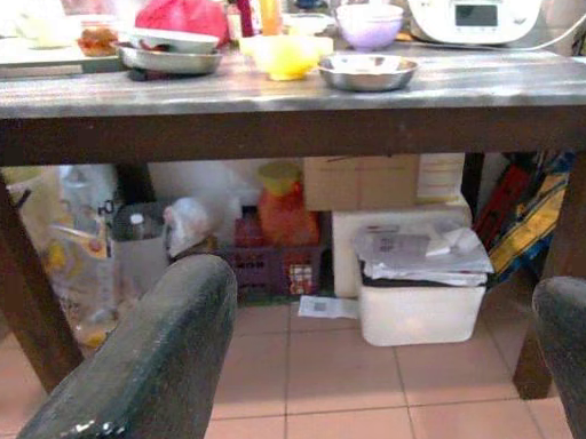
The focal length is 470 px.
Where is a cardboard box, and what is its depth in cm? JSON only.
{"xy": [341, 183], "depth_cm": 123.1}
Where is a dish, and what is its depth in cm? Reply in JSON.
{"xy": [377, 74], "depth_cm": 64.3}
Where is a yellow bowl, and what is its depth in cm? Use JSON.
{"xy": [285, 57], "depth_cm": 70.7}
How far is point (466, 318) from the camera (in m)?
1.21
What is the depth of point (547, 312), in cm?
9.8
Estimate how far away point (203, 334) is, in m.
0.08
